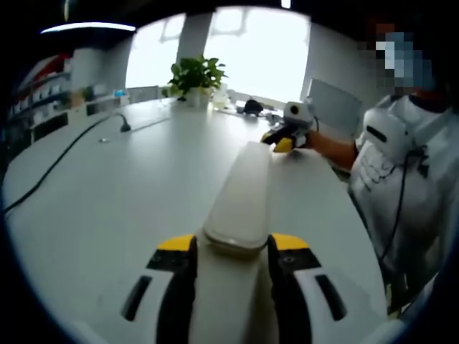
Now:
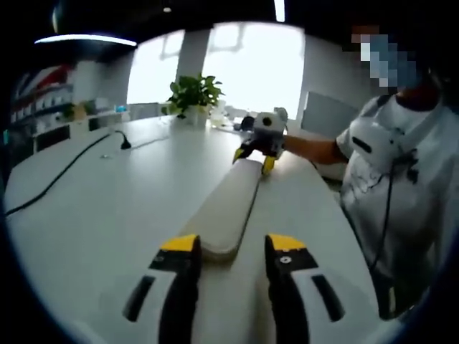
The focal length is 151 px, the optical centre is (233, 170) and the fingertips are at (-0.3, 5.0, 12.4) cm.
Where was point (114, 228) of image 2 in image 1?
[112, 221]
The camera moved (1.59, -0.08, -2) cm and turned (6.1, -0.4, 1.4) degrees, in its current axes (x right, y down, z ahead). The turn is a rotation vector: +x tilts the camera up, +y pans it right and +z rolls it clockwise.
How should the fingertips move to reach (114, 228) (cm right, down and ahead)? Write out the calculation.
In image 1: (112, 221)
Lens distortion: too large to triangulate
Estimated depth: about 13.3 cm
Right of the camera: about -15.0 cm
Down from the camera: about 7.3 cm
From the fingertips = (right, down, depth) - fingertips = (-15.0, 7.3, 13.3) - (-0.3, 5.0, 12.4) = (-14.7, 2.3, 0.9) cm
Between the fingers? no
